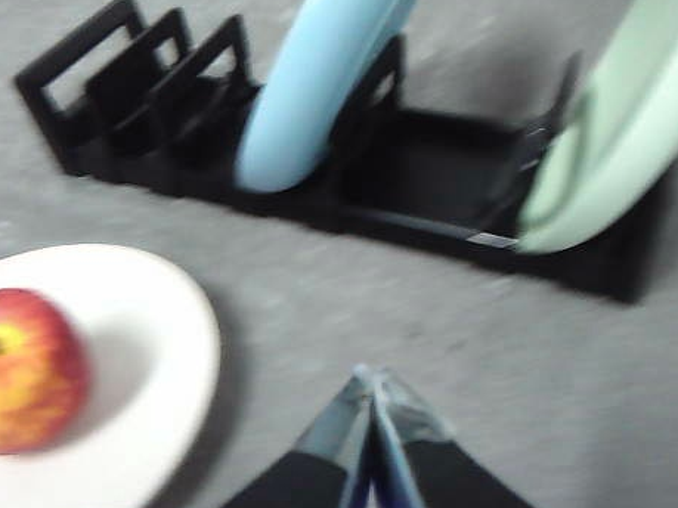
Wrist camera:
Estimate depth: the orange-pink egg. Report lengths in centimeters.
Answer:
Not found.
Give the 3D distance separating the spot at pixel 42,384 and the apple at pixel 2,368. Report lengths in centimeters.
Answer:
1.7
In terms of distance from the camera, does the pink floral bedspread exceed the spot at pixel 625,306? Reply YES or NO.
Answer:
Can't see any pink floral bedspread.
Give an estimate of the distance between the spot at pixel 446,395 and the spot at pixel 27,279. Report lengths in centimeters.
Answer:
24.7
